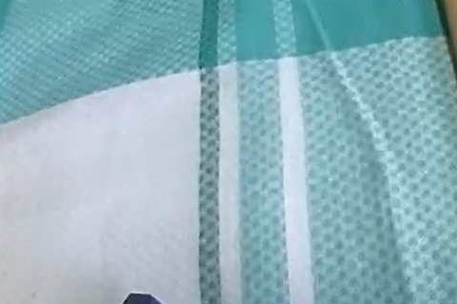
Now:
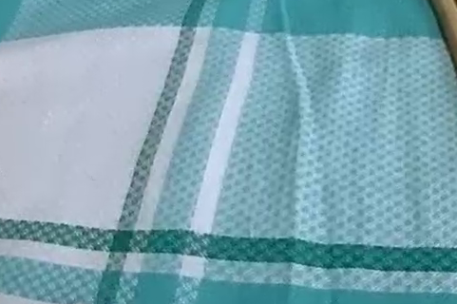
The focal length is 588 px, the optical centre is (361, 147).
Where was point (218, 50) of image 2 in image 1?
[253, 92]
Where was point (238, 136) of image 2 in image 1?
[313, 205]
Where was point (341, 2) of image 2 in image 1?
out of view
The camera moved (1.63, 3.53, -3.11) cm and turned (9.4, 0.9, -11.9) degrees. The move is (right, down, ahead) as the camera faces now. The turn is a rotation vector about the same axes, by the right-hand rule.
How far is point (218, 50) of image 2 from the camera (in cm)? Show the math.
Match in image 1: (253, 92)
Lens distortion: small
Corrected for the turn = (253, 92) rotated by (-9.4, -0.9, 11.9) degrees = (248, 166)
Disparity in y = 166 − 50 = 116 px
Pixels from centre = 166 − 147 = 19 px
Depth = (focal length × move down − pixels from centre × move ahead) ÷ disparity = (588 × 3.53 − 19 × (-3.11)) ÷ 116 = (2075.64 − (-59.09)) ÷ 116 = 2134.73 ÷ 116 = 18.4 cm
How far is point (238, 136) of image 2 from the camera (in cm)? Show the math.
Match in image 1: (313, 205)
Lens distortion: small
Corrected for the turn = (313, 205) rotated by (-9.4, -0.9, 11.9) degrees = (281, 292)
Disparity in y = 292 − 136 = 156 px
Pixels from centre = 292 − 147 = 145 px
Depth = (focal length × move down − pixels from centre × move ahead) ÷ disparity = (588 × 3.53 − 145 × (-3.11)) ÷ 156 = (2075.64 − (-450.95)) ÷ 156 = 2526.59 ÷ 156 = 16.2 cm
